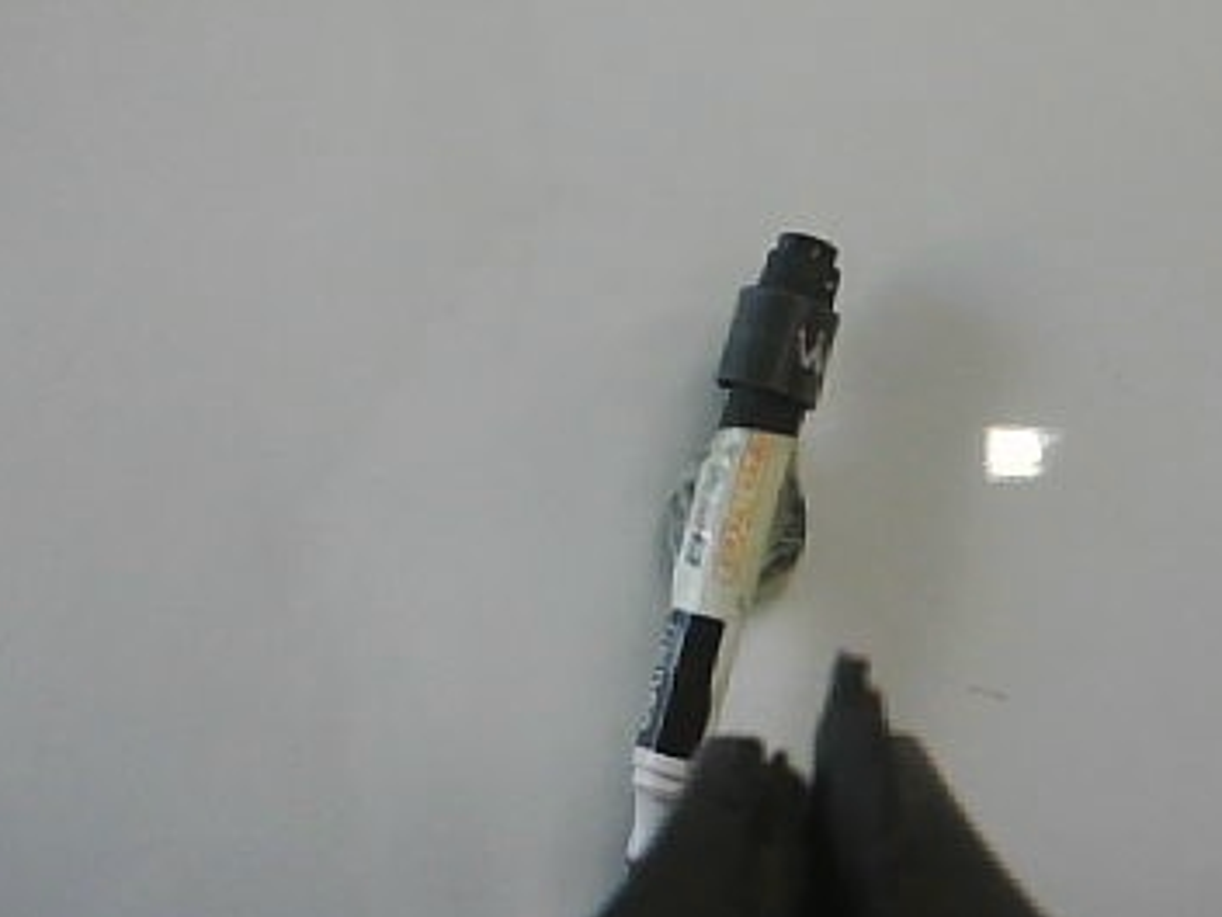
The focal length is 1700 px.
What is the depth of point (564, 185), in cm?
38.0
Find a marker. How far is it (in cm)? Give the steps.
Pixel: (782, 328)
Edges: (632, 815), (812, 238)
Size in pixels = √((812 - 632)² + (815 - 238)²) = 604 px
Real size ≈ 12.3 cm
Distance from the camera = focal length · real size / size in pixels = 1700 · 12.3 / 604 = 34.6 cm
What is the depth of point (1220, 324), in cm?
36.8
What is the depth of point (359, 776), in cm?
36.6
